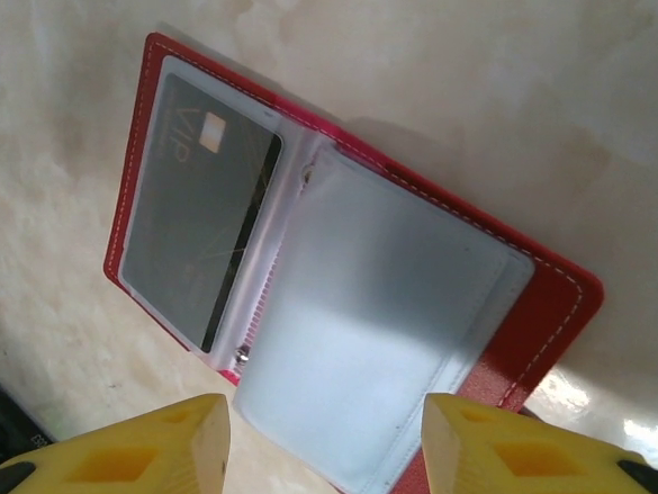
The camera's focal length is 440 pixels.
Prompt: For this image, determine the depth of the point at (647, 73).
A) 56 mm B) 134 mm C) 87 mm
Response: C

Prompt: How far back from the point at (250, 81) is the point at (80, 331) along the optical axis?
A) 95 mm B) 194 mm
Response: A

Prompt: What is the distance between the point at (402, 418) and the point at (250, 81), measured point to point?
A) 236 mm B) 110 mm
Response: B

Prompt: The point at (102, 24) is further than the point at (264, 149) by how much?
A) 25 mm B) 42 mm
Response: B

Prompt: Tell me the distance from the viewpoint to the point at (402, 418).
A) 439 mm B) 120 mm C) 63 mm D) 230 mm
Response: B

